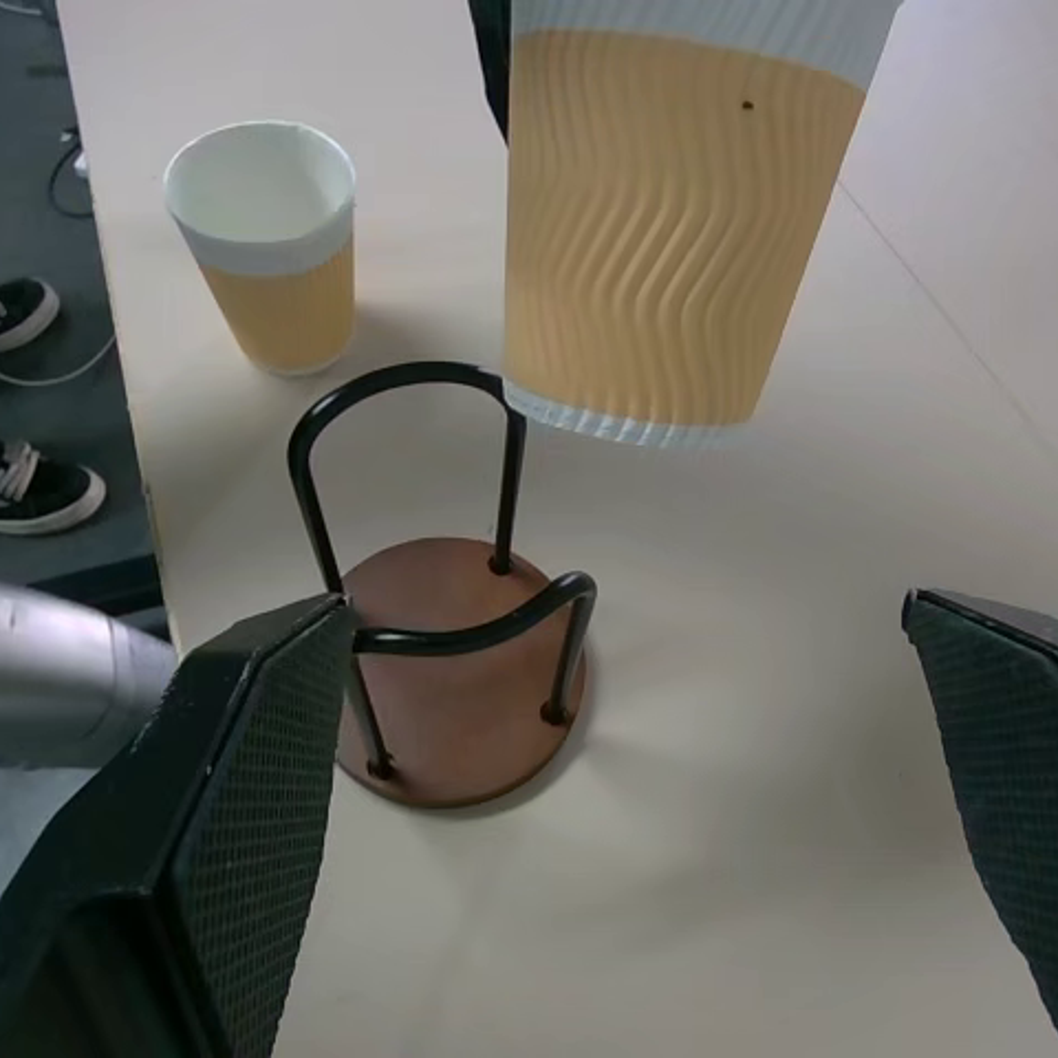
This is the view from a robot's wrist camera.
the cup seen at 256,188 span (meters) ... 0.098
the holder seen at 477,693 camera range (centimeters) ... 32.1
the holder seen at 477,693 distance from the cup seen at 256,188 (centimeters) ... 22.7
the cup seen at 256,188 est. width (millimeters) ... 61
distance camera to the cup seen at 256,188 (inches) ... 14.2
